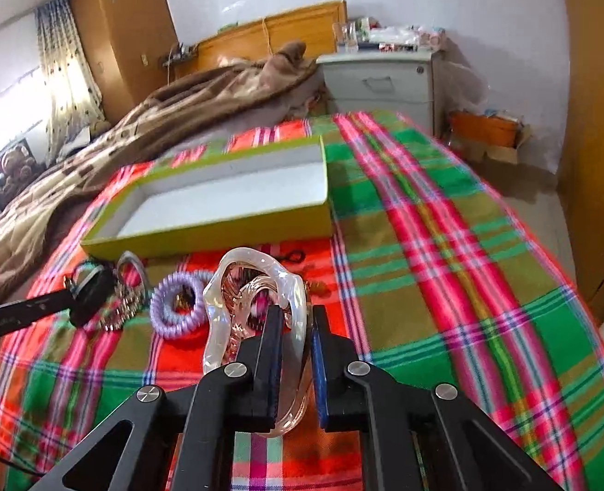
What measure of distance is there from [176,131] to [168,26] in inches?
71.14

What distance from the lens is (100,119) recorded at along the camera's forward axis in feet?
6.327

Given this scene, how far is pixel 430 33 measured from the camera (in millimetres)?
785

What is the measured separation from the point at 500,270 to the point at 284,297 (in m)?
0.158

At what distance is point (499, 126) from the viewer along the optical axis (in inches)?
32.59

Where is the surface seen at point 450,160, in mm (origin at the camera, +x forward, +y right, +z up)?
(287, 173, 98)

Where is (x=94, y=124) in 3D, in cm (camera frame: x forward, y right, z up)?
(184.8, -183.2, 107.4)

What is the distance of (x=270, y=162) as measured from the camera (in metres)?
0.338

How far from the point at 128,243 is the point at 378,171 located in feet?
0.875

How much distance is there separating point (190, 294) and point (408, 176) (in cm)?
23.4

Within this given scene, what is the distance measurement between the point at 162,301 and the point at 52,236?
19.93 inches

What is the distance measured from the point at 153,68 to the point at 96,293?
2.170m

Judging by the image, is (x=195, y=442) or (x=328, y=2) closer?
(x=195, y=442)

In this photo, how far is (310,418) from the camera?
12.6 cm

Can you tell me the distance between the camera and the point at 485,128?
860 mm

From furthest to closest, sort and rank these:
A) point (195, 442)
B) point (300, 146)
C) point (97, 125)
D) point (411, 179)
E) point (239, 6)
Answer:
point (97, 125) > point (239, 6) > point (300, 146) > point (411, 179) > point (195, 442)

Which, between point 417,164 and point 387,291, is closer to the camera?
point 387,291

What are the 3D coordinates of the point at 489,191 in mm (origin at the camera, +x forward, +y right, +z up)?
(232, 185, 52)

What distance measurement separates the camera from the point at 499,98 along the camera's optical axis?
888 millimetres

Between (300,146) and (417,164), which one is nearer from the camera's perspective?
(417,164)

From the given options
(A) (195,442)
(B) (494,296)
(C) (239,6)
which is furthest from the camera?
(C) (239,6)

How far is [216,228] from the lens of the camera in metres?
0.224

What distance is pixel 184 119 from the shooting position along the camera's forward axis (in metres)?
0.679
